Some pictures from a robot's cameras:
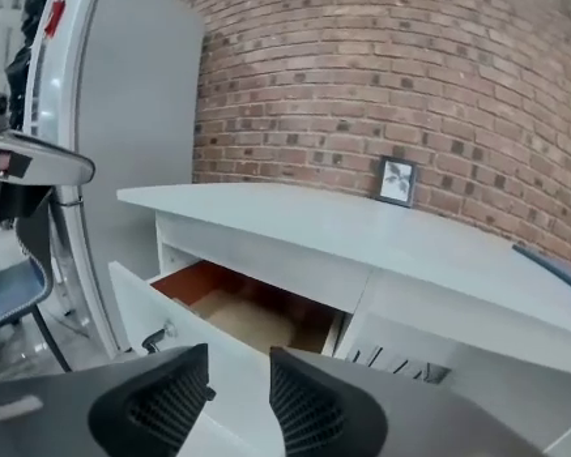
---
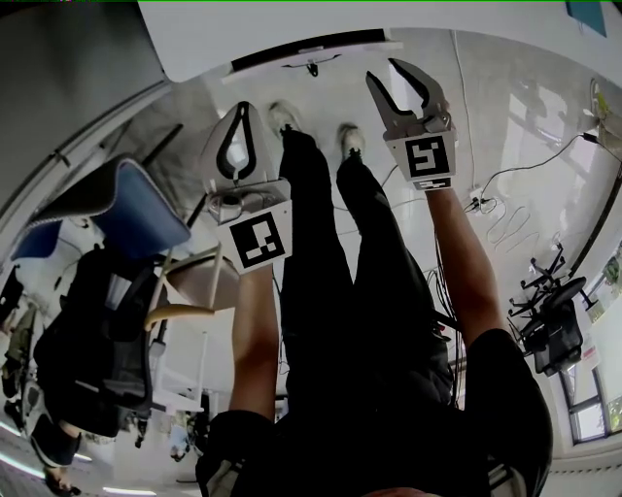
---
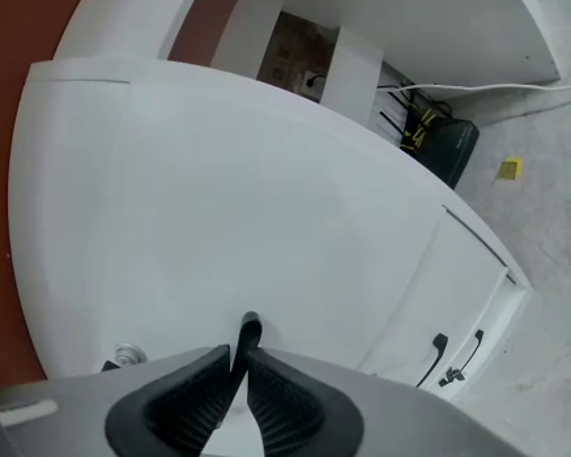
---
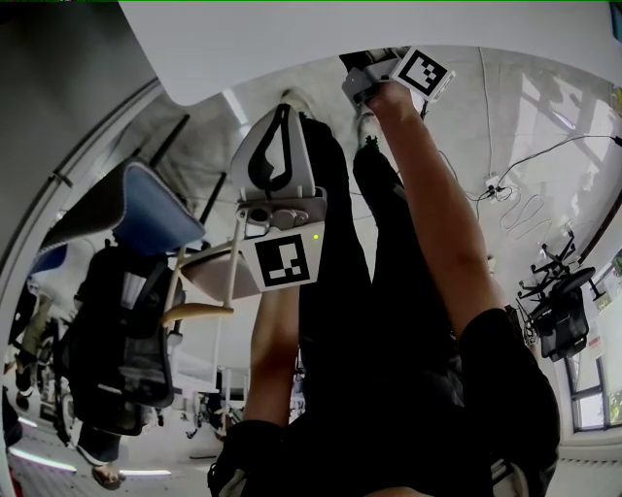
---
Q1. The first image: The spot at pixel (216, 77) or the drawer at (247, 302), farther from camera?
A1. the spot at pixel (216, 77)

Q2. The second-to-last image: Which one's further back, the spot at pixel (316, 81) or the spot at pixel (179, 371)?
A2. the spot at pixel (316, 81)

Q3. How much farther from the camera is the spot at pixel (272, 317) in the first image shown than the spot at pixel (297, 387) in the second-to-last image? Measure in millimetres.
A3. 302 mm

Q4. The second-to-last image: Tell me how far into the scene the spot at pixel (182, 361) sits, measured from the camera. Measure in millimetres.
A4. 73 mm

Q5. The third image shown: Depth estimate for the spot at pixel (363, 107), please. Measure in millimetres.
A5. 686 mm

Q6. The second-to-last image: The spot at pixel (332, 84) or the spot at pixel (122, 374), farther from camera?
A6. the spot at pixel (332, 84)

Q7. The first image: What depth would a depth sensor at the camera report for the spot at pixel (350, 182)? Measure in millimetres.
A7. 668 mm

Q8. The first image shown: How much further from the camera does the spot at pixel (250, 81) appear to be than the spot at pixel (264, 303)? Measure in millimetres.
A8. 292 mm

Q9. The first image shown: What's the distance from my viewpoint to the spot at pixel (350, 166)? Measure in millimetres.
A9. 657 mm

